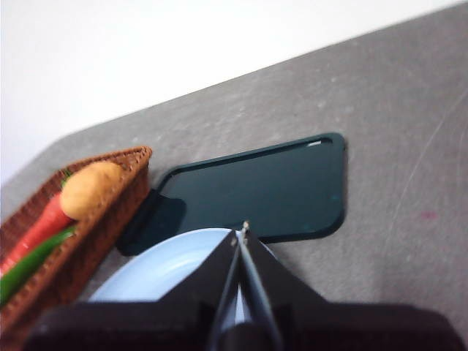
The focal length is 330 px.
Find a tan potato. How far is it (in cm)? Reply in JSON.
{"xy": [86, 186], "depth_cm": 41.5}
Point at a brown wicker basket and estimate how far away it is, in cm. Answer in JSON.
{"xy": [55, 284], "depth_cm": 31.8}
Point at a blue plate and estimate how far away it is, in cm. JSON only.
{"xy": [166, 263], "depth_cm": 32.8}
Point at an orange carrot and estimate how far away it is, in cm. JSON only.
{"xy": [53, 219], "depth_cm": 43.4}
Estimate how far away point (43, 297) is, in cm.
30.4
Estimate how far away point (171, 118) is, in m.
0.72
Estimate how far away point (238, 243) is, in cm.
11.4
